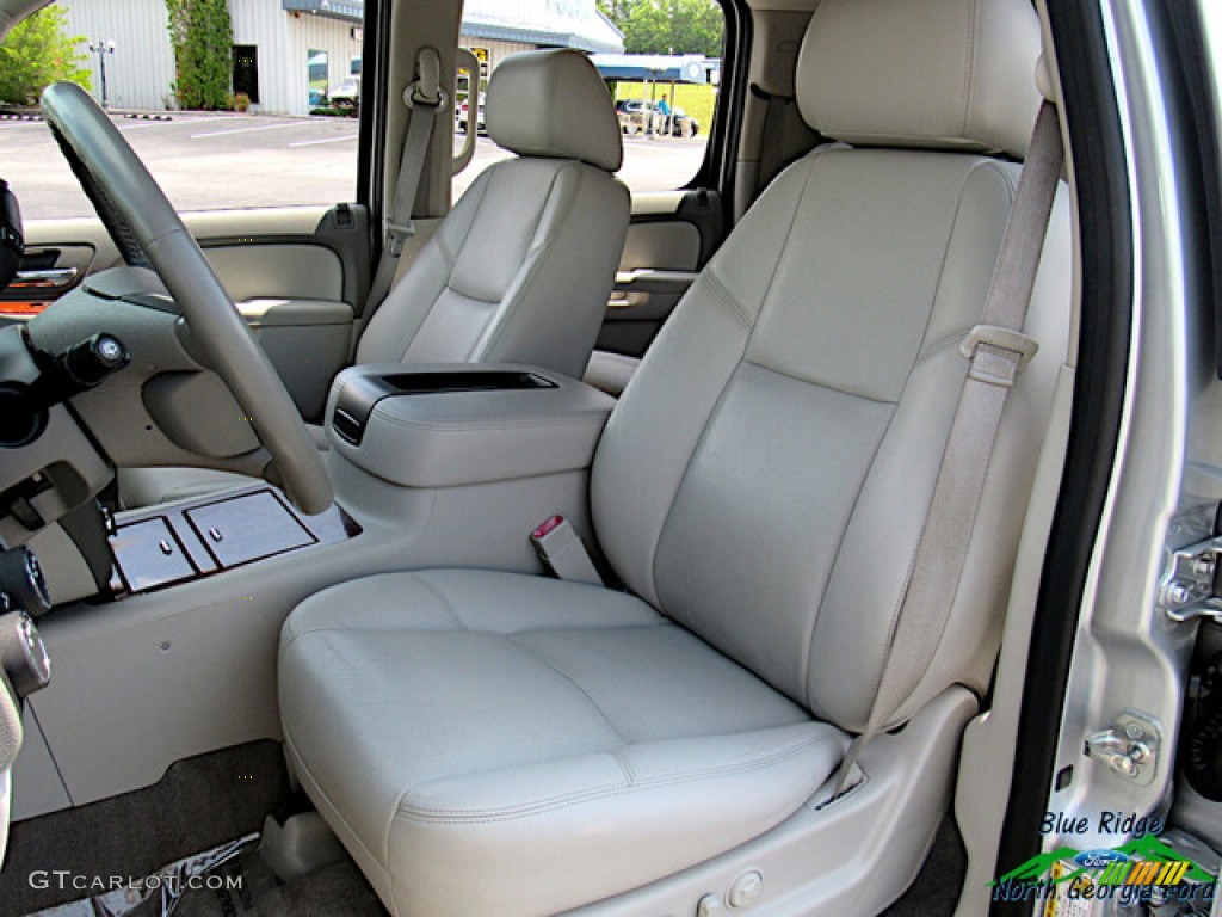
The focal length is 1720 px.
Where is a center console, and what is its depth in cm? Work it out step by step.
Pixel: (278, 559)
Edge pixels: (19, 764), (576, 383)
Span in pixels = sqrt((576 - 19)^2 + (764 - 383)^2) = 675 px
Actual span ≈ 72.5 cm
Depth = focal length * actual span / span in pixels = 1720 * 72.5 / 675 = 184.7 cm
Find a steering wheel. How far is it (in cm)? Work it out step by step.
Pixel: (190, 289)
Edge pixels: (57, 84), (328, 505)
Span in pixels = sqrt((328 - 57)^2 + (505 - 84)^2) = 501 px
Actual span ≈ 38.5 cm
Depth = focal length * actual span / span in pixels = 1720 * 38.5 / 501 = 132.2 cm
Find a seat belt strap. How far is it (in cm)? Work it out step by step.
Pixel: (970, 439)
Edge pixels: (833, 797), (1054, 106)
Span in pixels = sqrt((1054 - 833)^2 + (797 - 106)^2) = 725 px
Actual span ≈ 63.8 cm
Depth = focal length * actual span / span in pixels = 1720 * 63.8 / 725 = 151.4 cm
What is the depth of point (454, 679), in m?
1.58
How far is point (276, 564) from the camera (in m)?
1.79
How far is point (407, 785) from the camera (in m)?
1.44
